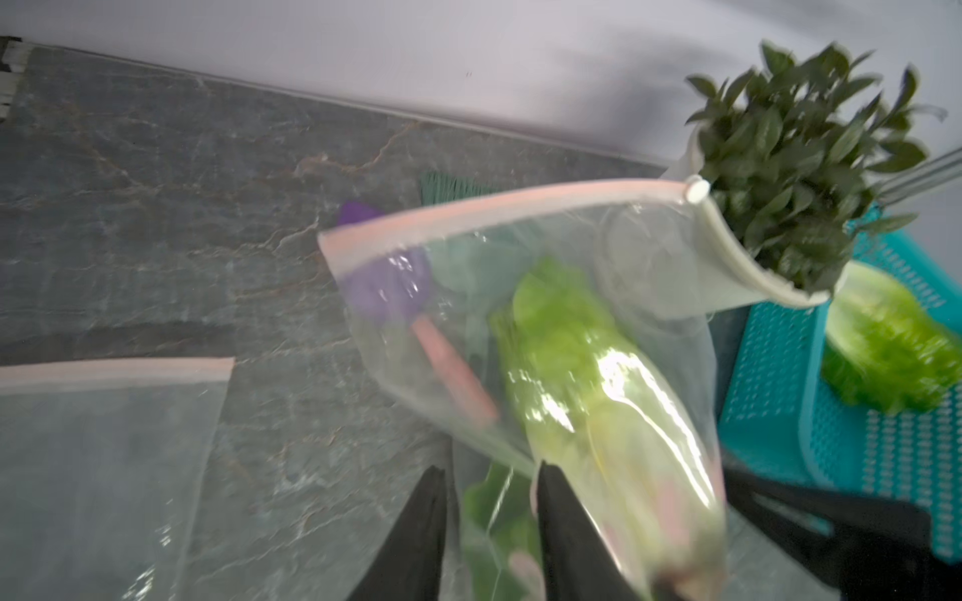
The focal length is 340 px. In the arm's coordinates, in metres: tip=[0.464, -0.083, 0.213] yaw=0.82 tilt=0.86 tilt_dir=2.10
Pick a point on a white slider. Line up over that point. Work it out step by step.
White slider: pixel (695, 189)
Spot straight below the gripper: (408, 448)
Offset right in the image ≈ 0.168 m
Offset up in the image ≈ 0.159 m
Image right, in the arm's axes = (cos(yaw), sin(yaw)) = (cos(0.82), sin(0.82)) = (0.682, 0.731)
Image up, in the arm's axes = (-sin(yaw), cos(yaw)) = (-0.731, 0.682)
Move = offset right × image right + offset up × image up = 0.168 × (0.682, 0.731) + 0.159 × (-0.731, 0.682) = (-0.002, 0.231) m
Target = tip + move = (0.464, -0.083) + (-0.002, 0.231) = (0.462, 0.148) m
Distance to move = √((-0.002)² + 0.231²) = 0.231 m
Lined up before the move (within 0.02 m)? 0.231 ≥ 0.02, so no
